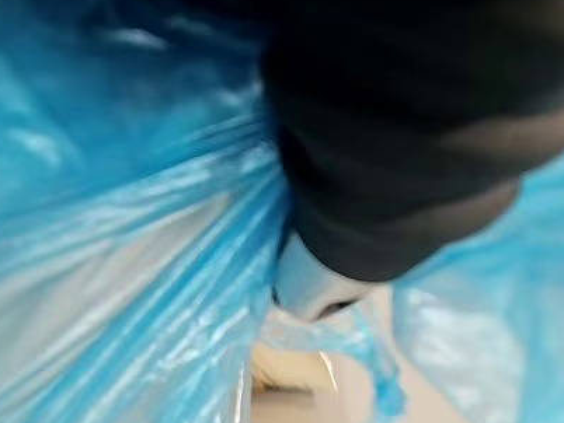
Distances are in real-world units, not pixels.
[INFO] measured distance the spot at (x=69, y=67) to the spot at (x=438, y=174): 0.093 m.
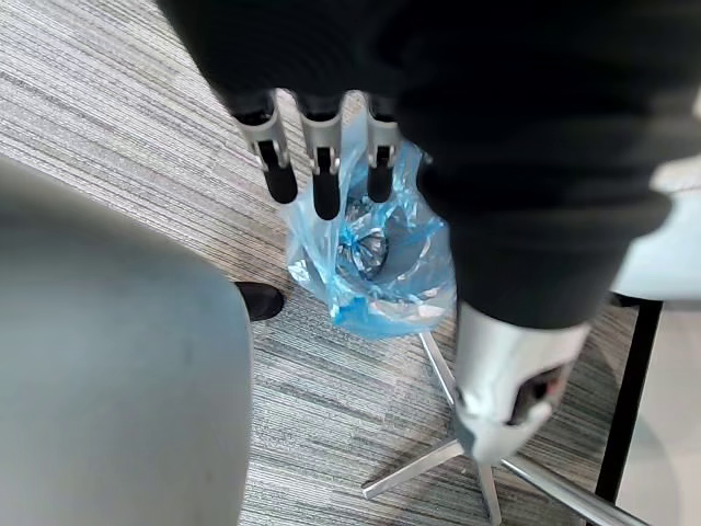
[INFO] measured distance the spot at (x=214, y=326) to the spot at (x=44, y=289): 0.057 m.
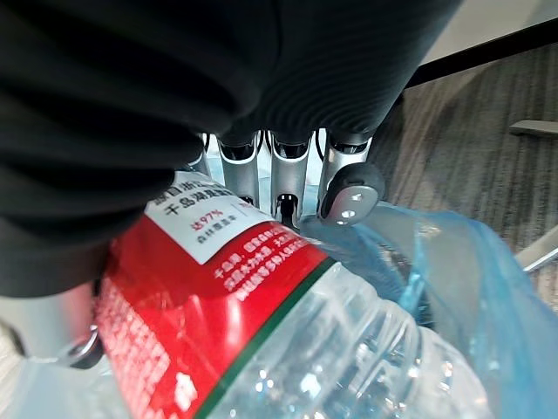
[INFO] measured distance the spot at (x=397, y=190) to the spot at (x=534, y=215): 0.202 m.
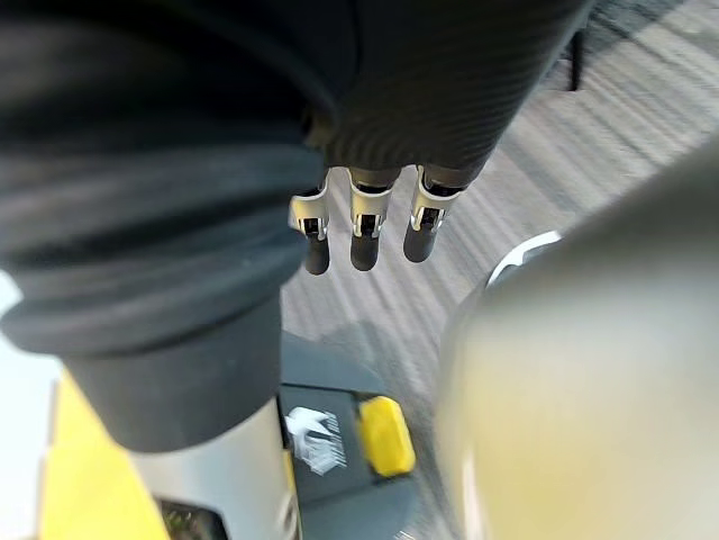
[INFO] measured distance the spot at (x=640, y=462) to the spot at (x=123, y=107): 0.157 m.
